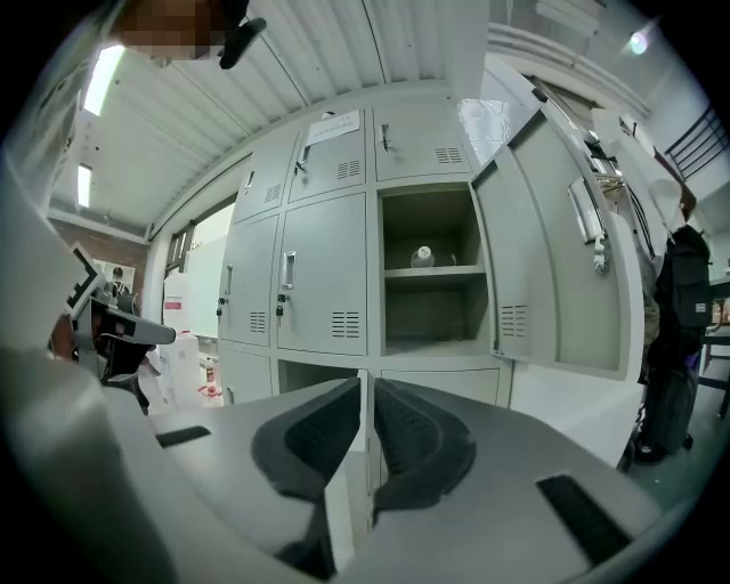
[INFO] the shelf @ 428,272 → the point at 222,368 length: 0.769 metres
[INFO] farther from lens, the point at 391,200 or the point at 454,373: The point at 391,200
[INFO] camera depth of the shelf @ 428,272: 0.416 metres
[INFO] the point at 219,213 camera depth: 1.923 metres
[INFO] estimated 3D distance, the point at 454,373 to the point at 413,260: 0.295 metres
